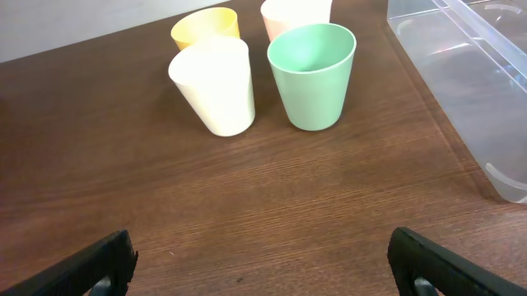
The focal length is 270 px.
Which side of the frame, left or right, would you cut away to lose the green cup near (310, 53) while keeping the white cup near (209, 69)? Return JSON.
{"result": "right"}
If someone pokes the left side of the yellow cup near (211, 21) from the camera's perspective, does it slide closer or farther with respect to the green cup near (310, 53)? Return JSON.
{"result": "closer"}
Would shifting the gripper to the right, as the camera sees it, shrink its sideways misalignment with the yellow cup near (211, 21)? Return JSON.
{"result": "no"}
